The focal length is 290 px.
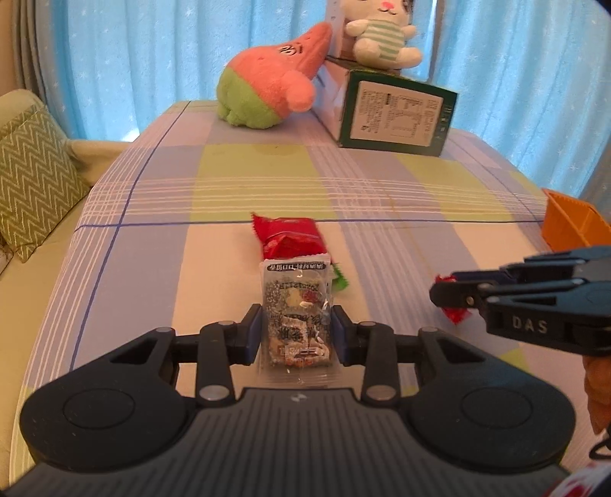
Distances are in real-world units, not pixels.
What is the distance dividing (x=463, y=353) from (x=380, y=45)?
1.401ft

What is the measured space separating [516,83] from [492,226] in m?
0.64

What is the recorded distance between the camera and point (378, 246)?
270 millimetres

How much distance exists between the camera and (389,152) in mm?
435

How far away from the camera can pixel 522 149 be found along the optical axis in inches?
26.65

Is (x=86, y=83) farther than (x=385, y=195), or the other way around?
(x=86, y=83)

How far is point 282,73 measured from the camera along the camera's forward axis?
39.0 centimetres

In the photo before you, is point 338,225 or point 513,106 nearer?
point 338,225

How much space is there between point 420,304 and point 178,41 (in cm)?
87.6

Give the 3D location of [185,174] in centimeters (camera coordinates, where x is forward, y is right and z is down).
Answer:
(32.5, -13.8, -8.3)

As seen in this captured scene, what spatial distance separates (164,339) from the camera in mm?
83

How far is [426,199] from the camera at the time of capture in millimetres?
342

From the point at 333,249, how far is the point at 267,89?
0.28 m

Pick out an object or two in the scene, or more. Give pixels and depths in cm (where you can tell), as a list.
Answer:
- larger red packet (288, 237): 22.6 cm
- red candy (454, 314)
- orange bin (573, 221)
- green box (397, 114): 39.7 cm
- clear printed snack packet (296, 317)
- white striped plush (382, 36): 33.3 cm

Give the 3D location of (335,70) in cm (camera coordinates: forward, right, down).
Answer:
(39.8, 6.1, -27.6)

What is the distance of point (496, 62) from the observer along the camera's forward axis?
1.730 feet

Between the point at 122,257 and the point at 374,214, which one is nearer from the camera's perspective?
the point at 122,257

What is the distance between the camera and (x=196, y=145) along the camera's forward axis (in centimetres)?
38.3
